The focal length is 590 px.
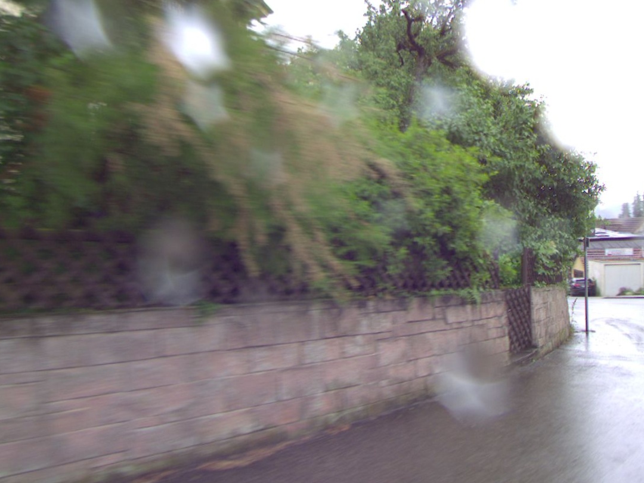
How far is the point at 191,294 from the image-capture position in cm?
424

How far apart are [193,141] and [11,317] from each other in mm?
1579

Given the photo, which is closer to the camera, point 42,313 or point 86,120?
point 86,120

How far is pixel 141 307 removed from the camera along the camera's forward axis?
3.98 meters

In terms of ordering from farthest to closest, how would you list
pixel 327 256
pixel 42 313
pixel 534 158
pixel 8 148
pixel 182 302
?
pixel 534 158
pixel 327 256
pixel 182 302
pixel 8 148
pixel 42 313

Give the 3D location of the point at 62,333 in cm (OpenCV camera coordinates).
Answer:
(-158, 54, 363)

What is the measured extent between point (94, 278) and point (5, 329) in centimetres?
60

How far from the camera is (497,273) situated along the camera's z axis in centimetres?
775

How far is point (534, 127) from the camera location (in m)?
10.4

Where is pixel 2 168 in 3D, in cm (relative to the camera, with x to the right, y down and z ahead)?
(-211, -46, 397)

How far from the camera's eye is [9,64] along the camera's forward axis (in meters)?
3.18

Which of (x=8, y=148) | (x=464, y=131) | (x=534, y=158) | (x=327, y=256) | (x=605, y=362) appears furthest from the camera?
(x=534, y=158)

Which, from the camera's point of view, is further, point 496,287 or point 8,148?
point 496,287

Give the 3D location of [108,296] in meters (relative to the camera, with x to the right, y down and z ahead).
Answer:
(-1.54, 0.38, 4.31)

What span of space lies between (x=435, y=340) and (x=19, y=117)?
14.4ft

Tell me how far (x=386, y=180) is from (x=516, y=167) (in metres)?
4.51

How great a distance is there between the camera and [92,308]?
3871 millimetres

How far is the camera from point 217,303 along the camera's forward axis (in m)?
4.34

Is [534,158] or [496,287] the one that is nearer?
[496,287]

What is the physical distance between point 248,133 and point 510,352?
224 inches

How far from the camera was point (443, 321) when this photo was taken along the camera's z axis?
254 inches

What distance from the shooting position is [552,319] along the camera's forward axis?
985 centimetres

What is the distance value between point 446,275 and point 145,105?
4474 mm
